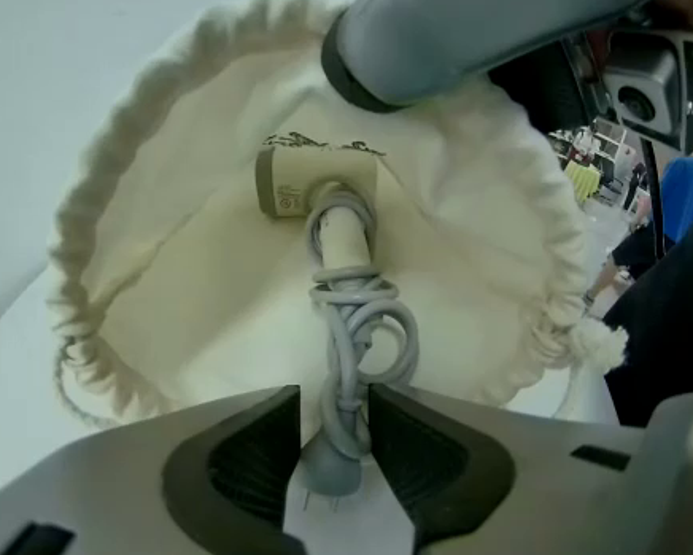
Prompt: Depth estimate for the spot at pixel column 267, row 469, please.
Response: 0.067 meters

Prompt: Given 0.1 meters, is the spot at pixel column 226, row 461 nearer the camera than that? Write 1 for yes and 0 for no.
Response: 1

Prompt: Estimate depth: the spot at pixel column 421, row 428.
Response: 0.064 meters

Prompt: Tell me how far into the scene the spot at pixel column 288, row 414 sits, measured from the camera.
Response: 0.082 meters

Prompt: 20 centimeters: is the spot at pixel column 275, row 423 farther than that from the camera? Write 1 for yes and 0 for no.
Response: 0

